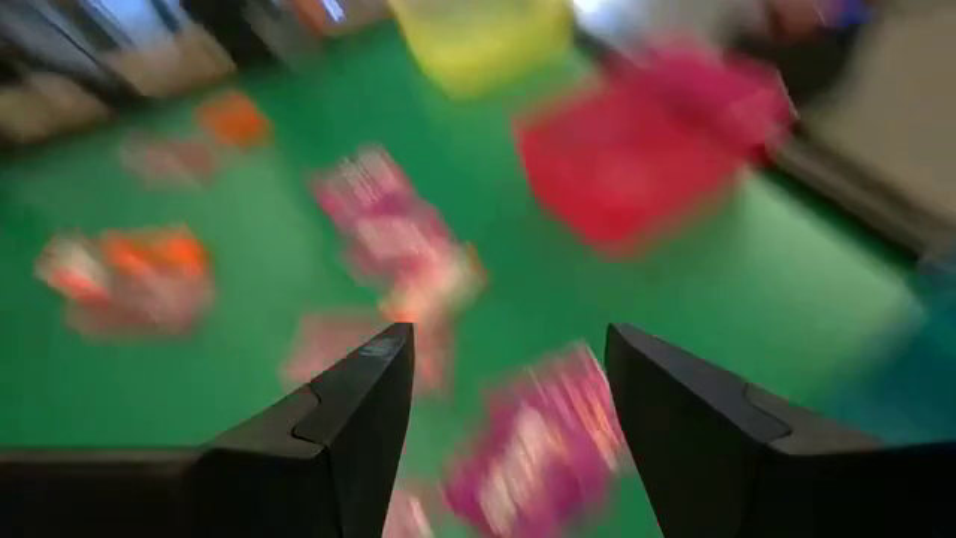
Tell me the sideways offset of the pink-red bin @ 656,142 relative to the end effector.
right by 120 mm
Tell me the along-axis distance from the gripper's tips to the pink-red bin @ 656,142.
approx. 270 mm
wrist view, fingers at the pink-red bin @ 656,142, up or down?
up
